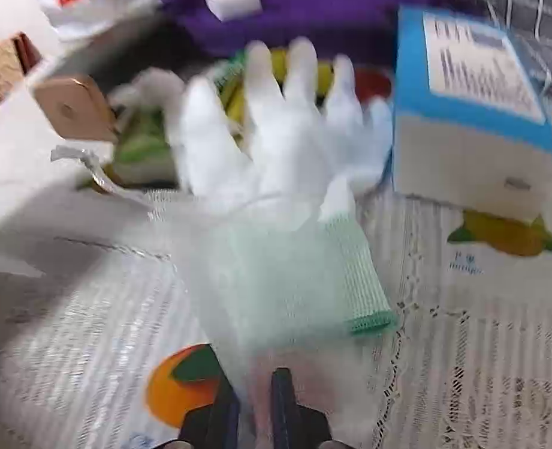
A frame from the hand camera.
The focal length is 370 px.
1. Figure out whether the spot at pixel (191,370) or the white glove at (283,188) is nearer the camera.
The spot at pixel (191,370)
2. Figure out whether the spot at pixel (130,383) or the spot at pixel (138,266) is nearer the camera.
The spot at pixel (130,383)
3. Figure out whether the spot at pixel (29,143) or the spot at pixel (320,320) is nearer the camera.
The spot at pixel (320,320)
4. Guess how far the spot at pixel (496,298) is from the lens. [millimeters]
~154 millimetres
